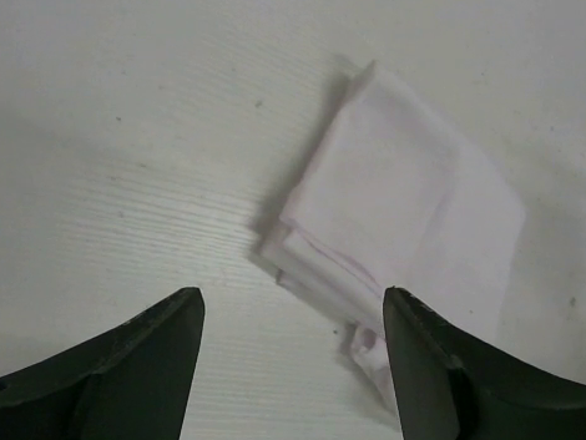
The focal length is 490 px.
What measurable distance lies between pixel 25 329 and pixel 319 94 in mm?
206

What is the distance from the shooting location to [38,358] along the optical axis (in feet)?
0.657

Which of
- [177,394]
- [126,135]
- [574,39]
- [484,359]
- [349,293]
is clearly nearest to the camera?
[484,359]

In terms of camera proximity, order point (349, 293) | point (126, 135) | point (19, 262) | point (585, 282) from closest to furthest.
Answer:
1. point (19, 262)
2. point (126, 135)
3. point (349, 293)
4. point (585, 282)

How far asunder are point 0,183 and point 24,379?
0.152 meters

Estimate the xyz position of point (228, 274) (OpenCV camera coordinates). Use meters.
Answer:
(-0.033, 0.029, 0.252)

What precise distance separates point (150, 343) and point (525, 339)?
35.4 centimetres

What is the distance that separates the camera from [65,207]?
216 millimetres

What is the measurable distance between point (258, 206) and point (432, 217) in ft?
0.375

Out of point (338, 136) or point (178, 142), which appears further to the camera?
point (338, 136)

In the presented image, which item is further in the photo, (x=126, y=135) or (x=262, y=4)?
(x=262, y=4)

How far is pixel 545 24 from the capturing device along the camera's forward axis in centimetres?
47.3

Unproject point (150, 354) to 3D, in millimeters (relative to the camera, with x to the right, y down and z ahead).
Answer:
(-31, 29, 103)

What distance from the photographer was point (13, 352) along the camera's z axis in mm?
196

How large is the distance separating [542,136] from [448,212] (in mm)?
189

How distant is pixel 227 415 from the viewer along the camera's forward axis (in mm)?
238

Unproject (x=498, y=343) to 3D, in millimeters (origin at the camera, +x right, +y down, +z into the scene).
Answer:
(155, 93, 357)

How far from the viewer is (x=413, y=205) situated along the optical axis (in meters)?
0.302

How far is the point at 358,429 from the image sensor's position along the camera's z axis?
0.277 m

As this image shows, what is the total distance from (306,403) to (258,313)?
5.7 centimetres

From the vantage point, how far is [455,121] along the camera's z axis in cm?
37.2

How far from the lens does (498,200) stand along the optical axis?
0.341 meters

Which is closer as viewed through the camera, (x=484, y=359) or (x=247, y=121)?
(x=484, y=359)
